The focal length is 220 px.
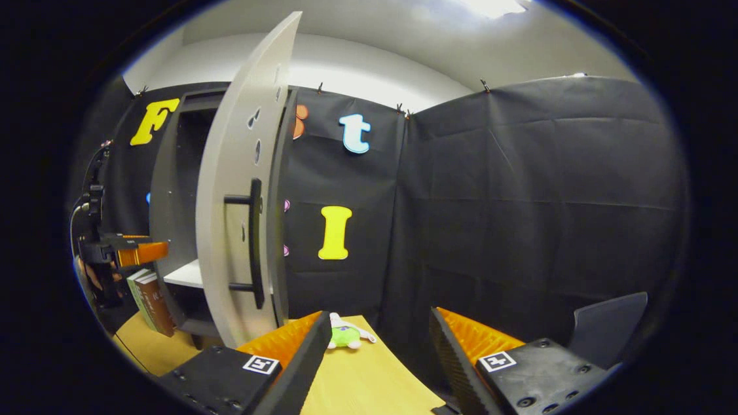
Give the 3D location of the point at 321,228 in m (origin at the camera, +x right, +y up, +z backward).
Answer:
(-0.225, -0.112, -0.957)

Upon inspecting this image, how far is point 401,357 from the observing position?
94.4cm

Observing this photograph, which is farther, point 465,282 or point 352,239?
point 352,239

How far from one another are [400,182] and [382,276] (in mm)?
618

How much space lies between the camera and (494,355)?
59 mm

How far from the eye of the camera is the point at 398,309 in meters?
1.036

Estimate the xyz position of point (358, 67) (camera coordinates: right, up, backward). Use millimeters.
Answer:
(-86, 1117, -1149)

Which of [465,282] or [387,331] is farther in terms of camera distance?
[387,331]

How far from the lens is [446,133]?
97.5 centimetres

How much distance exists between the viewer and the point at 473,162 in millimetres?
837

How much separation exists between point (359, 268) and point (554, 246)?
91.7 centimetres

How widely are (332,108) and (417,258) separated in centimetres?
102.5

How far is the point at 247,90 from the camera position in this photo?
0.505 ft

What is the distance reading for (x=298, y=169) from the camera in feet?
2.991

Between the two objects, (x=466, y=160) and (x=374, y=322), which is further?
(x=374, y=322)

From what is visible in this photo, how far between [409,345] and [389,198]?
97.8 cm

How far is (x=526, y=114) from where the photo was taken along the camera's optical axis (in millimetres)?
617

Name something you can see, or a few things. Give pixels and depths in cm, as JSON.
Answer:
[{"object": "small green-and-white plush toy", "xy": [345, 333], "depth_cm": 53.7}]
